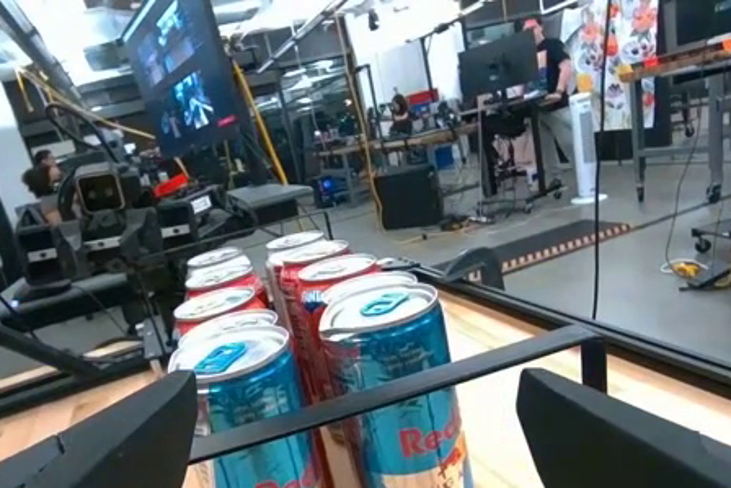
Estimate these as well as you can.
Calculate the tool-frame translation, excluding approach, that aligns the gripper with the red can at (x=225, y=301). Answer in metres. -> Left: 0.068 m, down: 0.065 m.
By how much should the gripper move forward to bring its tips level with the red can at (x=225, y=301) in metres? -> 0.221 m.
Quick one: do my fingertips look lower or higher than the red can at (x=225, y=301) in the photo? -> Lower.
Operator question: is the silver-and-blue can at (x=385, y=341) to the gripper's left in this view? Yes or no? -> No.
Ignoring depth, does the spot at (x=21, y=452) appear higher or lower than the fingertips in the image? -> Lower.
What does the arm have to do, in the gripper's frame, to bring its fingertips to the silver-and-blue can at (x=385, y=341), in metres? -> Right: 0.018 m, down: 0.036 m, forward: 0.099 m.
